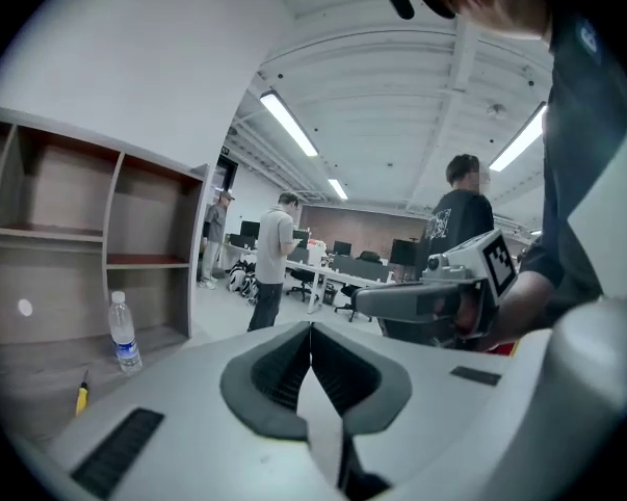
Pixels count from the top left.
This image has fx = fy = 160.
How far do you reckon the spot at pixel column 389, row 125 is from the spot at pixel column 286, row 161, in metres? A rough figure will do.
Approximately 1.90 metres.

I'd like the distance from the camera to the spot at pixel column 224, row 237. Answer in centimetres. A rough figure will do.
Approximately 312 centimetres.

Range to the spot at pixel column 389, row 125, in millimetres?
Approximately 1548 millimetres.

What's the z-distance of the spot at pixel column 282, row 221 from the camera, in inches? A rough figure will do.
Approximately 48 inches.

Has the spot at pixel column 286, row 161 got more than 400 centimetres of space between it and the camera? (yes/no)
No.

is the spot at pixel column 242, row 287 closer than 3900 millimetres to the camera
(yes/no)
Yes.

